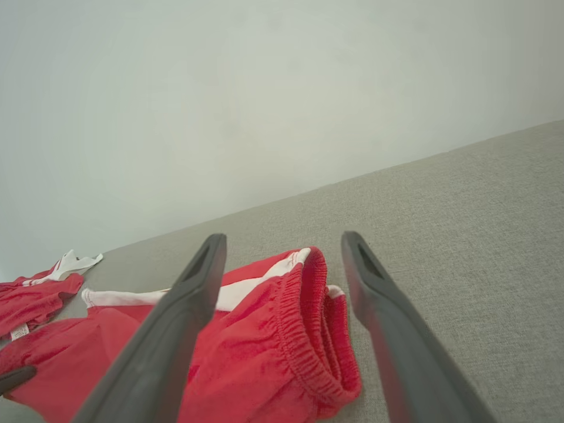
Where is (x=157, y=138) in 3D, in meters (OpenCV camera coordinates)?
(-0.283, -0.166, 0.678)

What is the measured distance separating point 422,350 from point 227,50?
0.624 metres

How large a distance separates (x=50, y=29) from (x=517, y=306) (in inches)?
34.96

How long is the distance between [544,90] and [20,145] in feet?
3.853

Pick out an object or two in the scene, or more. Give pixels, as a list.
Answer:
- waistband (296, 331)

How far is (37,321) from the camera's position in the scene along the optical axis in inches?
16.57

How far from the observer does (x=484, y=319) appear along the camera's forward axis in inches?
7.05

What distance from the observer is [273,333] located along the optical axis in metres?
0.175

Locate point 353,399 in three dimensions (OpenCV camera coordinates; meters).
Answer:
(0.044, 0.116, 0.165)

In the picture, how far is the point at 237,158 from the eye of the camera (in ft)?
2.171

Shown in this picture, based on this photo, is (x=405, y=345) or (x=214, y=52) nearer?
(x=405, y=345)

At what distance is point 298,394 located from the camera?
0.522 ft

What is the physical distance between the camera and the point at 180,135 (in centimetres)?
66.3

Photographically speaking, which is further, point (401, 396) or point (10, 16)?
point (10, 16)

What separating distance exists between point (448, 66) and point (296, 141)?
1.009 feet

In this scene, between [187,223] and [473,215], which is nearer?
[473,215]

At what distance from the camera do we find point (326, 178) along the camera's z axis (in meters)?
0.643

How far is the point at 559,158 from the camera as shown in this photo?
0.296m
